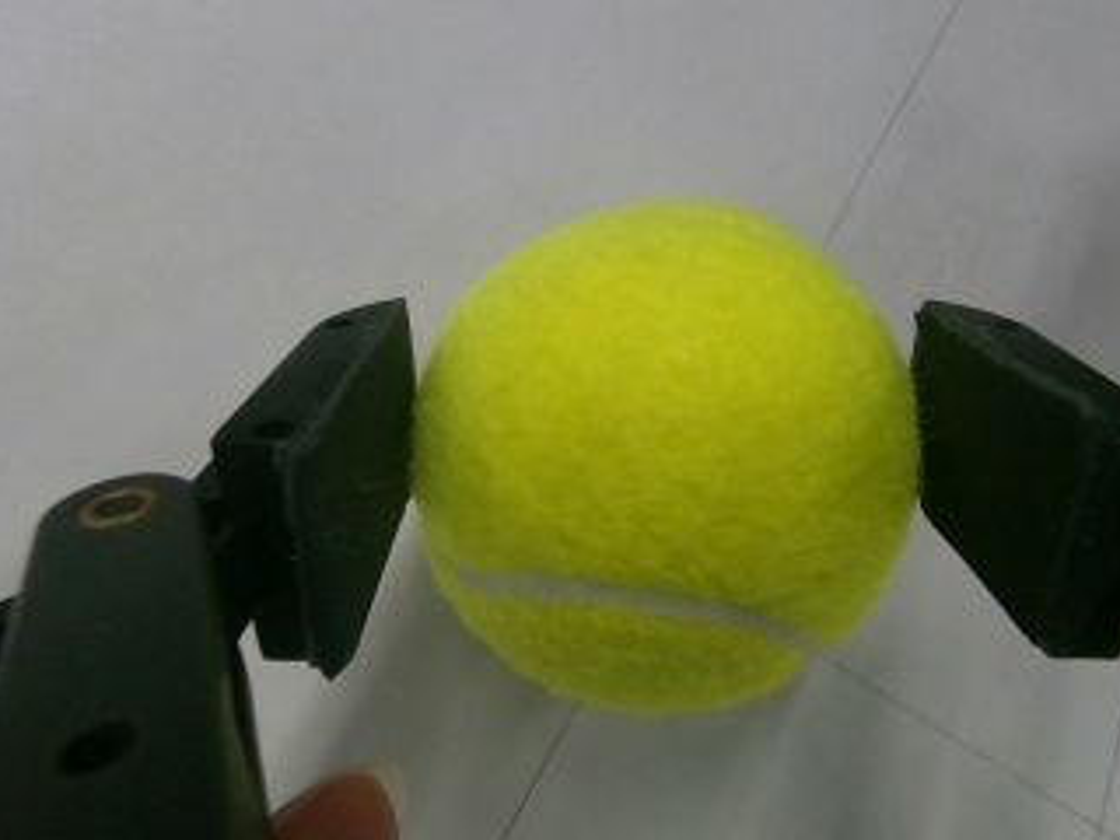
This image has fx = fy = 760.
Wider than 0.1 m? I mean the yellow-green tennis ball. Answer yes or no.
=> no
